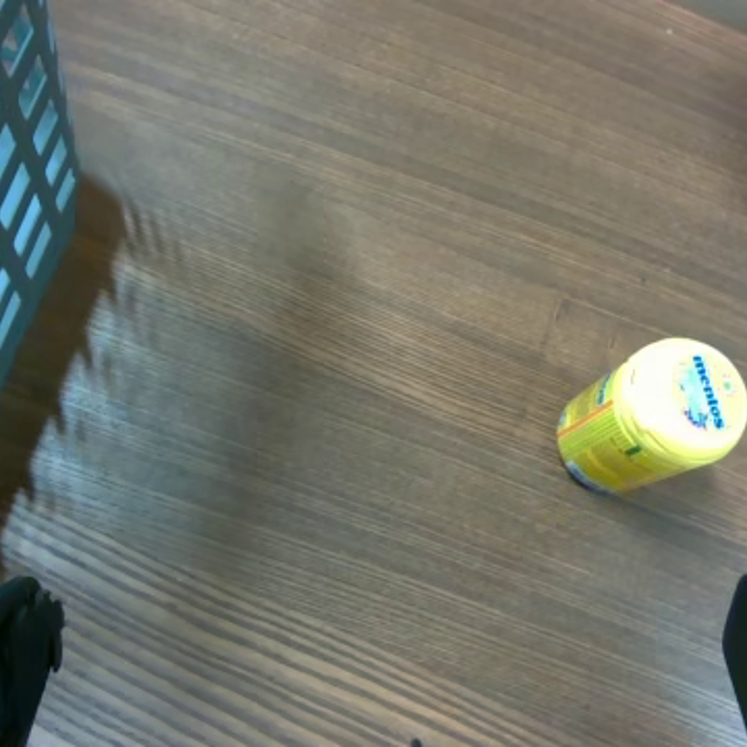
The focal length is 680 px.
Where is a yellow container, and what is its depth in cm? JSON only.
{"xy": [650, 426], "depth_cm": 28.3}
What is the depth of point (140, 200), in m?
0.379
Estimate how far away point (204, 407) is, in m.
0.345
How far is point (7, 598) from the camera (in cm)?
8.6
